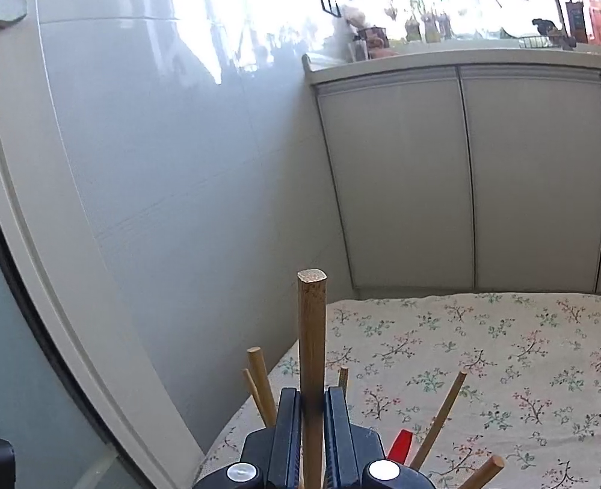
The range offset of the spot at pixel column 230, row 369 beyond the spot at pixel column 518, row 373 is 22.5 cm.
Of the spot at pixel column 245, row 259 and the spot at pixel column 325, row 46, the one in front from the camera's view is the spot at pixel column 245, row 259.
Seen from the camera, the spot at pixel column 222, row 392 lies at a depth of 61.3 cm.
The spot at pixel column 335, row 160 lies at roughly 107.8 cm from the camera.
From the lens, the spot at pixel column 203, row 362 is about 57.7 cm away.
